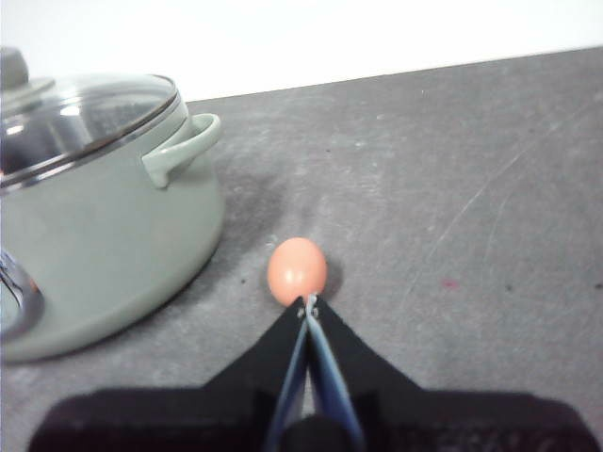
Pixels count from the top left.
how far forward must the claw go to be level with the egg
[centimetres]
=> About 14.3 centimeters.
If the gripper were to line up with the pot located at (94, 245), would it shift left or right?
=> Left.
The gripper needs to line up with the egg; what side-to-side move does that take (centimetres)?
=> 0.7 centimeters to the left.
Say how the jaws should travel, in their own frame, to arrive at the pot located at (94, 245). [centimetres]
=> 13.2 centimeters to the left / 3.5 centimeters down / 12.6 centimeters forward.
